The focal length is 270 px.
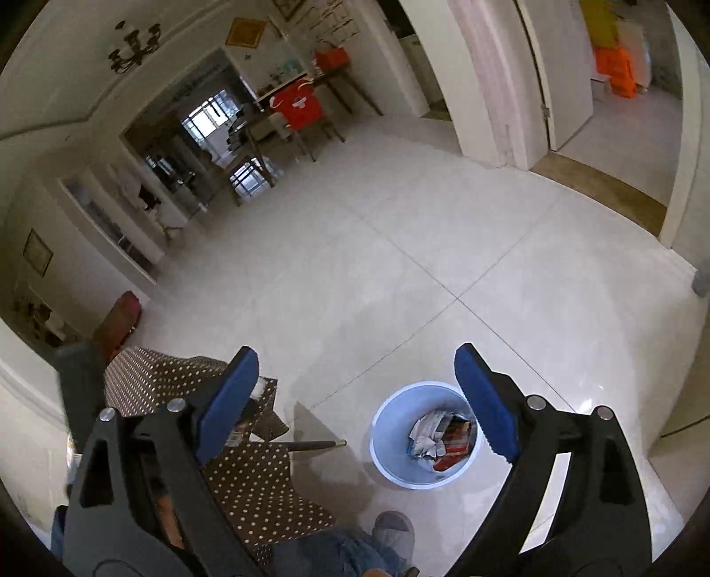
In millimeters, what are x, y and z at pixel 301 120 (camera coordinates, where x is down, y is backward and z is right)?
(-1558, -2412, -545)

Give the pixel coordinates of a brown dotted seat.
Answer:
[249, 484]

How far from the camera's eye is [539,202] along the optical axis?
110.6 centimetres

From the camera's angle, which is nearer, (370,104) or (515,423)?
(515,423)

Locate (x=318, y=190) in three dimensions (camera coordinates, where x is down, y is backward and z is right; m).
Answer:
(-0.709, -2.194, -0.303)

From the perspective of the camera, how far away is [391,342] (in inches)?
41.20

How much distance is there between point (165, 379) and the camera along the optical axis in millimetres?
290

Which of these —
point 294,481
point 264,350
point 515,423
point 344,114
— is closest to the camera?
point 515,423

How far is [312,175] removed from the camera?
248.0cm

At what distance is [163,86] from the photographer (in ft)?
8.884

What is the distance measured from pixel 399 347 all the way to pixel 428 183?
1054 mm

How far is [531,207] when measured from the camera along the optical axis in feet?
3.660

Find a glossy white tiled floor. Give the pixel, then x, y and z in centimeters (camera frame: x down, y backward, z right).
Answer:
[399,275], at (-0.1, -124.1, 20.1)

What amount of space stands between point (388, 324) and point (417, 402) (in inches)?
17.99

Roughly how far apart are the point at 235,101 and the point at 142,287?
349.8 cm

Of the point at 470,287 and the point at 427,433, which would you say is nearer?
the point at 427,433

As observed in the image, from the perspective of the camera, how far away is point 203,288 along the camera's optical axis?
7.012 feet

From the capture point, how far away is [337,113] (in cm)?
344.5

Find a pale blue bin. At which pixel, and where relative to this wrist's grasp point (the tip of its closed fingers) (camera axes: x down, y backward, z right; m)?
[391, 462], offset (0.432, -0.443, 0.089)

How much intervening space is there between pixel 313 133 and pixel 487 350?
3.406 metres
